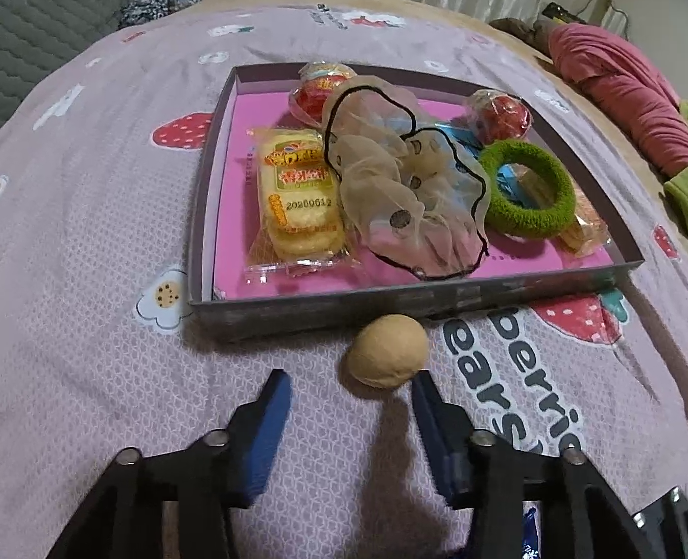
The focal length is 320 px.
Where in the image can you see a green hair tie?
(530, 196)

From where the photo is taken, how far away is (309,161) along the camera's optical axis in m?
0.156

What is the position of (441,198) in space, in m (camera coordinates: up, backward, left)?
(0.043, -0.156, -0.050)

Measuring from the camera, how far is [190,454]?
0.222 feet

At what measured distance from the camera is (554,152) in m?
0.250

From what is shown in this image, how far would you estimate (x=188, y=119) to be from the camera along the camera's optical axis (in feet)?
0.704

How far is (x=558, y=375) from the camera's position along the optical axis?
0.139 m

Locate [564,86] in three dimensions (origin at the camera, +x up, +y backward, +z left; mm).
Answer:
(501, -541, -549)

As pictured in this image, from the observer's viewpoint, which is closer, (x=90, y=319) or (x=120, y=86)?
(x=90, y=319)

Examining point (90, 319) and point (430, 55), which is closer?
point (90, 319)

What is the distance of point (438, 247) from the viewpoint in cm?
14.8

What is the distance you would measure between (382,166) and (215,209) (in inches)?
3.59

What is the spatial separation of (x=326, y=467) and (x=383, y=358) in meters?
0.049

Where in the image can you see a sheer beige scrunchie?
(410, 191)

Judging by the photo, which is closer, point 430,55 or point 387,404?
point 387,404

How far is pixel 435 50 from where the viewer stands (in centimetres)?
38.0

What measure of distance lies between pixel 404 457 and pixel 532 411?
0.071m

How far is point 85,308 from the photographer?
12.1 cm

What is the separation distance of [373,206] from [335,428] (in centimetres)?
9.4
